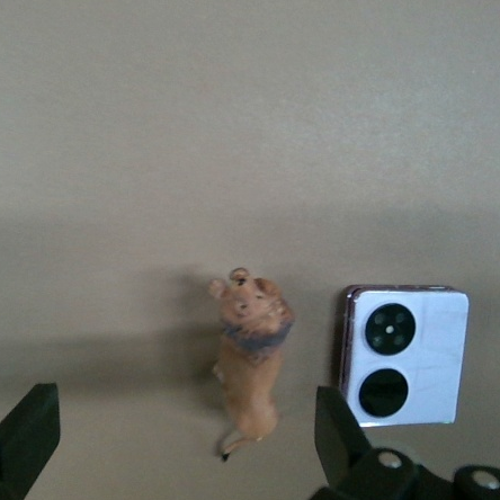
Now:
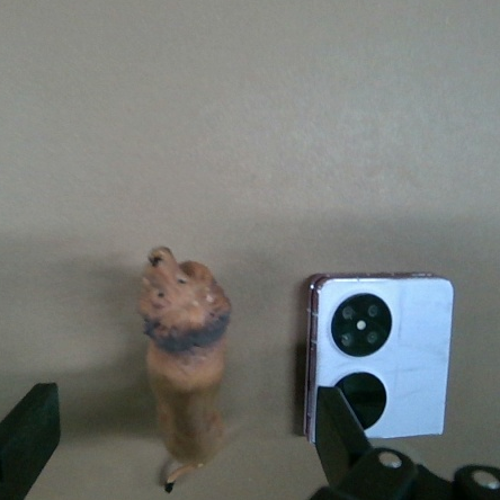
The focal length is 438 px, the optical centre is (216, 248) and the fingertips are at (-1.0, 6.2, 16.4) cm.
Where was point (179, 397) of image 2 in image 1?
[246, 384]
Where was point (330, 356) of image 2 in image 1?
[363, 354]
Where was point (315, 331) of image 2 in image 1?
[351, 333]
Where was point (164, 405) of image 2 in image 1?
[232, 389]
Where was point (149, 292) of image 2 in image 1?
[231, 302]
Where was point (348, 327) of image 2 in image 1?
[379, 331]
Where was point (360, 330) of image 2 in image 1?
[389, 334]
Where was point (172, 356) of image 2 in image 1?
[247, 353]
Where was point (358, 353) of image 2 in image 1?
[386, 352]
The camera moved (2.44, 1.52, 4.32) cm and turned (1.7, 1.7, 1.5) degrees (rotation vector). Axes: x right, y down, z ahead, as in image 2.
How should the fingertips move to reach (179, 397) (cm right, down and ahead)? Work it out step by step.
Same point in image 1: (246, 384)
Lens distortion: small
With the camera's turn undone = (246, 384) rotated by (-1.7, -1.7, -1.5) degrees = (237, 397)
Parallax in x = 237 - 179 = 58 px
Pixels from centre = 237 - 216 = 21 px
Depth = (focal length * move right - pixels from centre * move ahead) / parallax = (438 * 2.44 - 21 * 4.32) / 58 = (1068.72 - 90.72) / 58 = 978 / 58 = 16.9 cm
Right of the camera = (x - centre x) * depth / focal length = (179 - 216) * 16.9 / 438 = -1.4 cm
Down from the camera = (y - centre y) * depth / focal length = (397 - 248) * 16.9 / 438 = 5.7 cm
From the fingertips = (right, down, depth) - fingertips = (-1.4, 5.7, 16.9) - (-1.0, 6.2, 16.4) = (-0.4, -0.5, 0.5) cm
Is that point where the fingertips would close? maybe
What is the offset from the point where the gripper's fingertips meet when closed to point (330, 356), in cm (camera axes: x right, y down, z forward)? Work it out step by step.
Same point in image 1: (363, 354)
Lens distortion: small
With the camera's turn undone = (363, 354) rotated by (-1.7, -1.7, -1.5) degrees = (353, 363)
Parallax in x = 353 - 330 = 23 px
Pixels from centre = 353 - 216 = 137 px
Depth = (focal length * move right - pixels from centre * move ahead) / parallax = (438 * 2.44 - 137 * 4.32) / 23 = (1068.72 - 591.84) / 23 = 476.88 / 23 = 20.7 cm
Right of the camera = (x - centre x) * depth / focal length = (330 - 216) * 20.7 / 438 = 5.4 cm
Down from the camera = (y - centre y) * depth / focal length = (356 - 248) * 20.7 / 438 = 5.1 cm
From the fingertips = (right, down, depth) - fingertips = (5.4, 5.1, 20.7) - (-1.0, 6.2, 16.4) = (6.4, -1.1, 4.3) cm
Is that point where the fingertips would close? no
